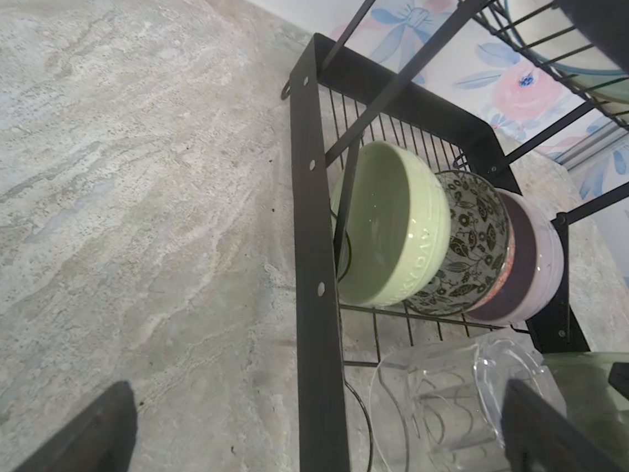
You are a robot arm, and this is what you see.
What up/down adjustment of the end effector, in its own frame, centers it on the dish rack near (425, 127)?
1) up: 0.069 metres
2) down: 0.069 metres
2
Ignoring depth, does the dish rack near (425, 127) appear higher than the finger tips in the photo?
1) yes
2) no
1
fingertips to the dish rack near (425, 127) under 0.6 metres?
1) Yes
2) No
1
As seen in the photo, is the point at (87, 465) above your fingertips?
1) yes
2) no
2
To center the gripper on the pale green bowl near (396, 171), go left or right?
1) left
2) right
2
